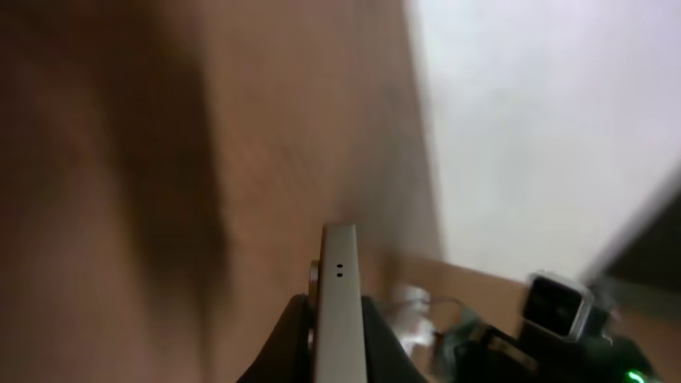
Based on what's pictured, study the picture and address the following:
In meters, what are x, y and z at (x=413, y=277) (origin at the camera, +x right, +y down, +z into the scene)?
(0.160, 0.195, 0.797)

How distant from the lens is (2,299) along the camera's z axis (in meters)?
0.12

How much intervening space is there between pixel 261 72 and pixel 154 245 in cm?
12.0

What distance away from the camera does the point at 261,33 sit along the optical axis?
0.21 m

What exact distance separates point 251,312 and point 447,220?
0.72 meters

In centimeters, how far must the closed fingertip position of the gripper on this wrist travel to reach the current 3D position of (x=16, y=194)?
12.2

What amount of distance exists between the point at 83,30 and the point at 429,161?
628mm

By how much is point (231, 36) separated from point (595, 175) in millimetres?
598

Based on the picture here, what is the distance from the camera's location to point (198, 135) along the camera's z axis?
0.19 m

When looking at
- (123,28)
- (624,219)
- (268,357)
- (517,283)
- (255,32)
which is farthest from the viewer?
(517,283)

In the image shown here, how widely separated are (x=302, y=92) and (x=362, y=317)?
21.7 centimetres

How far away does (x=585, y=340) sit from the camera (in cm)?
27.3

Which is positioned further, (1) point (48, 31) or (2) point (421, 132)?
(2) point (421, 132)

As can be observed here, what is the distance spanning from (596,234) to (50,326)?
0.85 metres

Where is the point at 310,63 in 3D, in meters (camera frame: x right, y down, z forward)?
(-0.026, -0.099, 0.266)

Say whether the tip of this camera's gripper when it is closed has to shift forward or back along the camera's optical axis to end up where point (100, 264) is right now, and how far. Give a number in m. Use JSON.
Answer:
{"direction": "forward", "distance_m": 0.056}

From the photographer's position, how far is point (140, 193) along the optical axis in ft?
0.53

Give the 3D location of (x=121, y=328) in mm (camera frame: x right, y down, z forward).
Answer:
(-108, 66, 167)

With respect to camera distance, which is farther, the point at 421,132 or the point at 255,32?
the point at 421,132

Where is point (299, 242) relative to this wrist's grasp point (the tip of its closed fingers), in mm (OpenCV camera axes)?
(-38, 10, 210)

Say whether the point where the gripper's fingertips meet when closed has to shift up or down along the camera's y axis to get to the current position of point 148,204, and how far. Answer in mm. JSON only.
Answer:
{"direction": "up", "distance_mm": 28}

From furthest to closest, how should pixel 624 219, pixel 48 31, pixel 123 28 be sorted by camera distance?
pixel 624 219, pixel 123 28, pixel 48 31

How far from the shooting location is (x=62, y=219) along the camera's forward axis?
135 mm

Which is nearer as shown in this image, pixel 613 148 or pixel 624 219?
pixel 613 148

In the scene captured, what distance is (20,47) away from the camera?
115mm

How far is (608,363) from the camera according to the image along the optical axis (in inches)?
10.92

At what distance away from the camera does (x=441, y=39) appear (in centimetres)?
45.0
